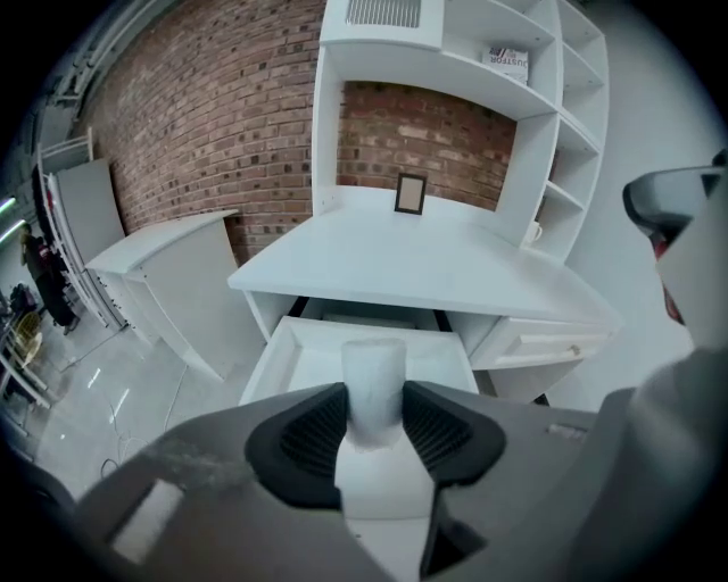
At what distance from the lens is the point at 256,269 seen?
0.212m

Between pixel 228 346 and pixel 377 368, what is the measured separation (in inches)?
40.49

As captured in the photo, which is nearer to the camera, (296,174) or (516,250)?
(516,250)

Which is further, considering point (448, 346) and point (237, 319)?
point (237, 319)

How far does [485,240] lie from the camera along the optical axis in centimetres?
45.7

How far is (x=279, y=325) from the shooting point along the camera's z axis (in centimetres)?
28.2

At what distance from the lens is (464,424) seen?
0.178 feet

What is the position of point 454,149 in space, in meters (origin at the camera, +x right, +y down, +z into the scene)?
(0.354, -0.579, 0.527)

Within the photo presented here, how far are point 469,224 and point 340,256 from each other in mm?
623

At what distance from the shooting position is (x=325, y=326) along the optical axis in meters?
0.298

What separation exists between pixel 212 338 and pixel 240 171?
31.92 inches

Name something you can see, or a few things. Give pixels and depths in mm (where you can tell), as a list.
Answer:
- open drawer (297, 360): 316 mm
- brick wall (217, 124)

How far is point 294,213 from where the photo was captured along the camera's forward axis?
0.730m

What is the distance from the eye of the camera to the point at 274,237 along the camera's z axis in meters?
0.802

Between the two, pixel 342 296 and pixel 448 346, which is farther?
pixel 448 346

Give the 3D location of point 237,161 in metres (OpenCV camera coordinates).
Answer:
(-0.606, -0.613, 0.570)

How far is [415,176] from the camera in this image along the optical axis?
0.555 metres

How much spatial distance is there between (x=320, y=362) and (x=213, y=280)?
0.717m
